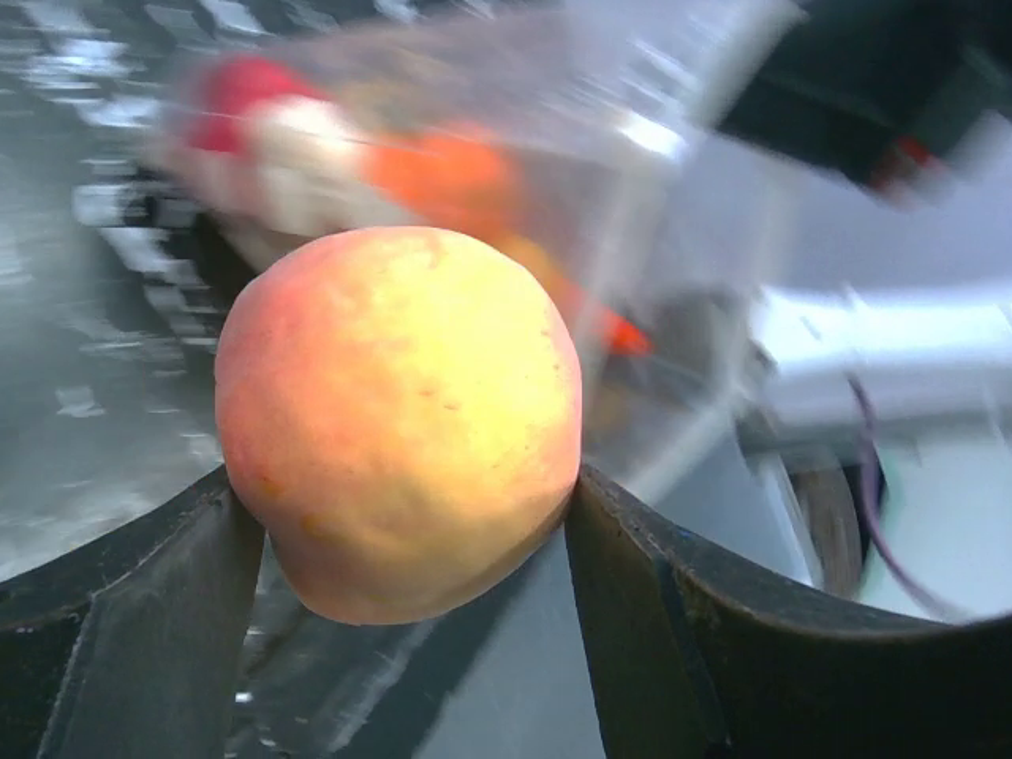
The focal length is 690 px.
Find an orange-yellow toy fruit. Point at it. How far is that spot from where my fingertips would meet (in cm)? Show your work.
Where the fingertips would meet: pixel (413, 468), depth ≈ 14.9 cm
Orange-yellow toy fruit: pixel (396, 370), depth ≈ 10.8 cm
Forward = object depth - fingertip depth = 10.8 - 14.9 = -4.1 cm
Right of the fingertips ≈ -0.2 cm
Down from the fingertips ≈ -2.0 cm
Distance = √(forward² + right² + down²) = √((-4.1)² + (-0.2)² + (-2.0)²) = 4.6 cm
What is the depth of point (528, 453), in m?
0.114
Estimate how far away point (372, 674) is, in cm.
40.2
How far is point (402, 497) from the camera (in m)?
0.108
